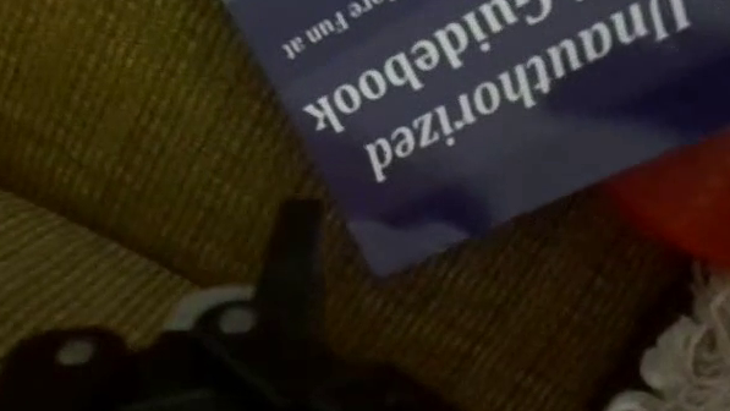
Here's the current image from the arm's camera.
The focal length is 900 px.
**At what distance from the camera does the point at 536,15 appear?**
8.3 inches.

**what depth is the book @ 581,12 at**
8.1 inches.

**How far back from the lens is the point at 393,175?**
9.5 inches.

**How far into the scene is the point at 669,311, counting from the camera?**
11.2 inches.

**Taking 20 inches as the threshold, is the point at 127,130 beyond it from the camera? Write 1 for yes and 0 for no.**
0

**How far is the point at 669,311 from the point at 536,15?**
4.8 inches.

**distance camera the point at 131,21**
10.4 inches.

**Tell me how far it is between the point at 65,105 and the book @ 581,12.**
6.3 inches.

